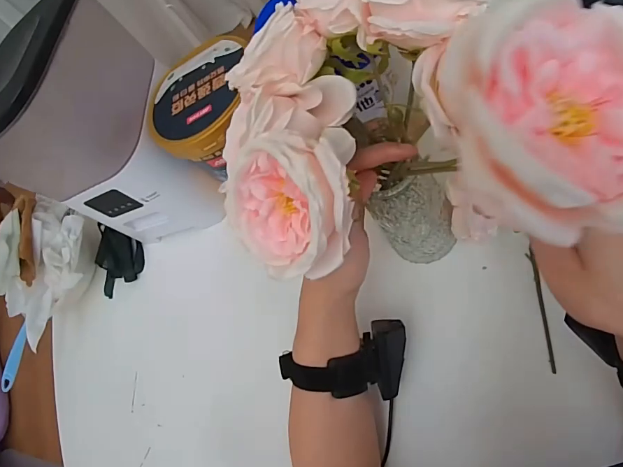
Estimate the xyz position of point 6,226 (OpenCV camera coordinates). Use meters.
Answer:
(-0.469, -0.015, 0.533)

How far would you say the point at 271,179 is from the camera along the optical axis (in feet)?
0.769

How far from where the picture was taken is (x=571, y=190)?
0.091 m

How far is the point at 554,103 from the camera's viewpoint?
11.1 centimetres

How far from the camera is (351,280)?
317 mm

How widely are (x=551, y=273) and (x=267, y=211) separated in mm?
153

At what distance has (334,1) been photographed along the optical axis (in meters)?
0.223

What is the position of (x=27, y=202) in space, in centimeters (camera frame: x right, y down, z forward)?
(-42.9, -4.8, 53.8)

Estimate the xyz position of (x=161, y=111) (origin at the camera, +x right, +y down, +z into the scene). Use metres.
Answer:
(-0.154, -0.121, 0.403)

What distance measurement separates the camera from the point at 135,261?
0.583m

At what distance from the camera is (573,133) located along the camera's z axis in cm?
10.9

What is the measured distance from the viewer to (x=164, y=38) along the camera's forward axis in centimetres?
141.7

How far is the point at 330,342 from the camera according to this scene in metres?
0.325
